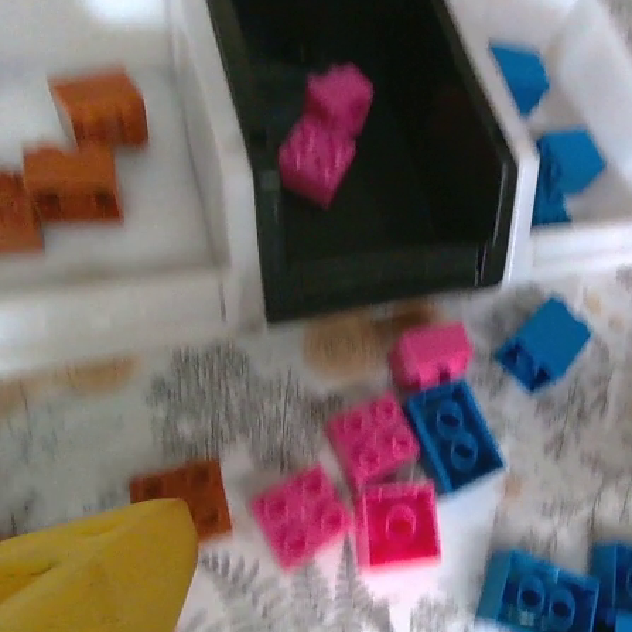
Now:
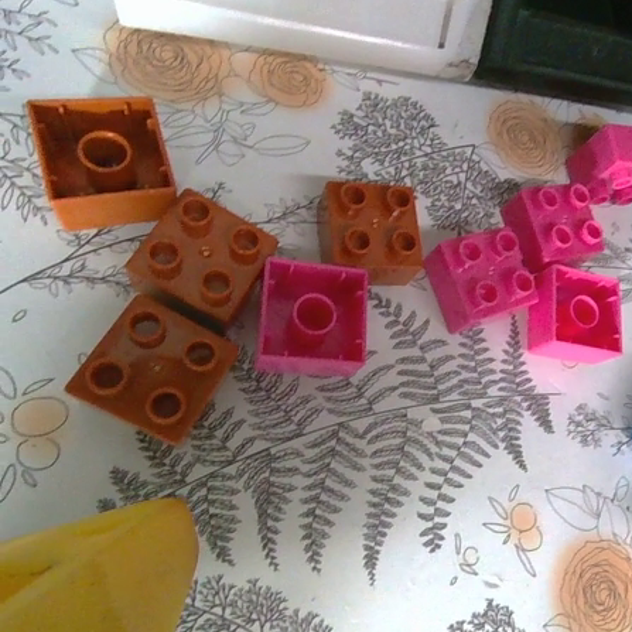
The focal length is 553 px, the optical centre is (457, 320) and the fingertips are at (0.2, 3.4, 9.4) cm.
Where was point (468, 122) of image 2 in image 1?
[283, 349]
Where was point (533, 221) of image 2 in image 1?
[343, 448]
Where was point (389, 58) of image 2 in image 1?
[183, 336]
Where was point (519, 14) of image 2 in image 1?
[291, 267]
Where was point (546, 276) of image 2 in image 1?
[359, 500]
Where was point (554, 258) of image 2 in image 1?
[366, 478]
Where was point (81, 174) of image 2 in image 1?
out of view
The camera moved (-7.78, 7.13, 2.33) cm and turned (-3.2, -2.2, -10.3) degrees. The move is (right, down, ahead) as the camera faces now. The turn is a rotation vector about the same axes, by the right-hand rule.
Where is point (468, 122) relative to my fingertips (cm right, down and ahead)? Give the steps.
Same point in image 1: (283, 349)
Lens distortion: small
With the camera's turn undone = (283, 349) rotated by (3.2, 2.2, 10.3) degrees = (306, 289)
Disparity in y = 289 − 122 = 167 px
Pixels from centre = 289 − 320 = -31 px
Depth = (focal length × move down − pixels from centre × move ahead) / disparity = (553 × 7.13 − (-31) × 2.33) / 167 = (3942.89 − (-72.23)) / 167 = 4015.12 / 167 = 24.0 cm
Right of the camera = (x − centre x) × depth / focal length = (468 − 457) × 24.0 / 553 = 0.5 cm
Down from the camera = (y − centre y) × depth / focal length = (122 − 320) × 24.0 / 553 = -8.6 cm
From the fingertips = (right, down, depth) − fingertips = (0.5, -8.6, 24.0) − (0.2, 3.4, 9.4) = (0.3, -12.0, 14.6) cm
Would closing now pinch that exact spot? no
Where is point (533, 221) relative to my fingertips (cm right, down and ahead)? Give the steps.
Same point in image 1: (343, 448)
Lens distortion: small
With the camera's turn undone = (343, 448) rotated by (3.2, 2.2, 10.3) degrees = (348, 395)
Disparity in x = 348 − 533 = -185 px
Pixels from centre = 348 − 457 = -109 px
Depth = (focal length × move right − pixels from centre × move ahead) / disparity = (553 × (-7.78) − (-109) × 2.33) / (-185) = (-4302.34 − (-253.97)) / (-185) = -4048.37 / (-185) = 21.9 cm
Right of the camera = (x − centre x) × depth / focal length = (533 − 457) × 21.9 / 553 = 3.0 cm
Down from the camera = (y − centre y) × depth / focal length = (221 − 320) × 21.9 / 553 = -3.9 cm
From the fingertips = (right, down, depth) − fingertips = (3.0, -3.9, 21.9) − (0.2, 3.4, 9.4) = (2.8, -7.3, 12.5) cm
Would closing now pinch that exact spot? no
